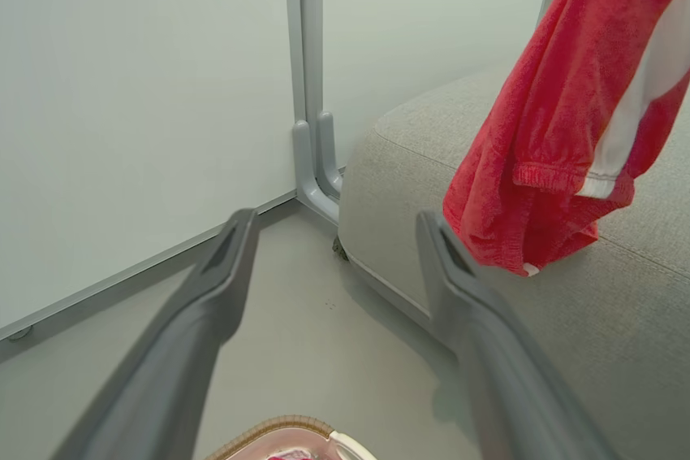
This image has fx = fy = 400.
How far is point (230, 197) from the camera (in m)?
0.79
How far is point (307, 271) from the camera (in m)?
0.79
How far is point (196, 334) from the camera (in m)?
0.07
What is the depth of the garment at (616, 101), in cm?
26.3
